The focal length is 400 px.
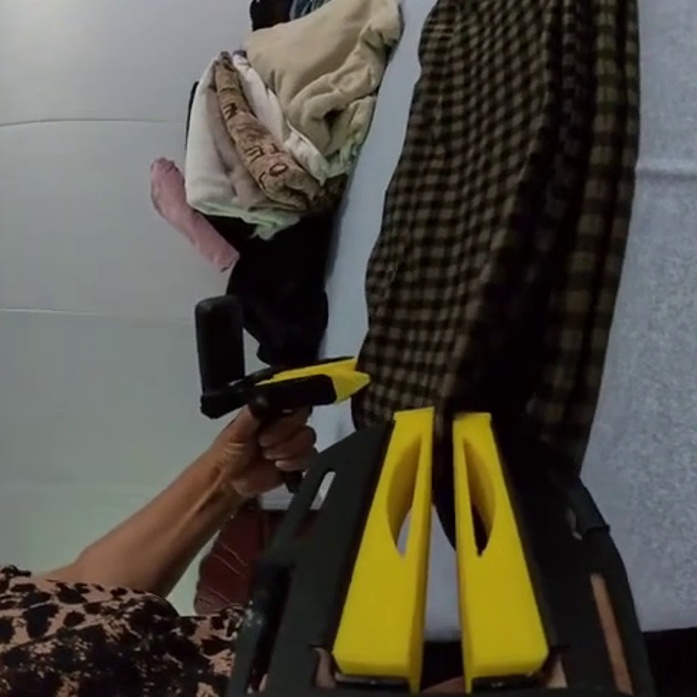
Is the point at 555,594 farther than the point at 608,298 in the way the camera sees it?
No

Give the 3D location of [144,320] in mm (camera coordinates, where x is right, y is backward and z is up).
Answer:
(-622, -1180, 104)

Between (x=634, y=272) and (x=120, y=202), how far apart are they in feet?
4.346

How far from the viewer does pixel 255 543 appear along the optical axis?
1.185 metres

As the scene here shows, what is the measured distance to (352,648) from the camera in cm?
5.4

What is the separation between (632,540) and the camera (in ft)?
0.380

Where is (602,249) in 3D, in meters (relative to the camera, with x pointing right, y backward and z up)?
(0.109, -0.153, 0.049)

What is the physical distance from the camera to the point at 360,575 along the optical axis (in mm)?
68

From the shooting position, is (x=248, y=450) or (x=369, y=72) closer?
(x=248, y=450)

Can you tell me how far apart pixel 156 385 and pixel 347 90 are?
0.969m

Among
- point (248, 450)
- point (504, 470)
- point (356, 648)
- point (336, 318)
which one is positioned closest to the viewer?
point (356, 648)

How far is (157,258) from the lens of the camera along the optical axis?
1.162 meters

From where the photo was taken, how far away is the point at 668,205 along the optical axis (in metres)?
0.127

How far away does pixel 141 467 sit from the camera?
1223 mm

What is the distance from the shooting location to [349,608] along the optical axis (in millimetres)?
62

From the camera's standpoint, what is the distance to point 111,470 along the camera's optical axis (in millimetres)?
1196

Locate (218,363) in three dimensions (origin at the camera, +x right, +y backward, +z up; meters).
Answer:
(-0.122, -0.373, -0.011)

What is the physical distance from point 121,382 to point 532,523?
134.3 centimetres

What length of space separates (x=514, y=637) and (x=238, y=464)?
366mm

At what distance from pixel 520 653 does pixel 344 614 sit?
32 millimetres

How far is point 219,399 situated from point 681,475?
0.342 metres

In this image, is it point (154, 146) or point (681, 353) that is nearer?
point (681, 353)

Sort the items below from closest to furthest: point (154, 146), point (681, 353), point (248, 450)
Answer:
point (681, 353)
point (248, 450)
point (154, 146)
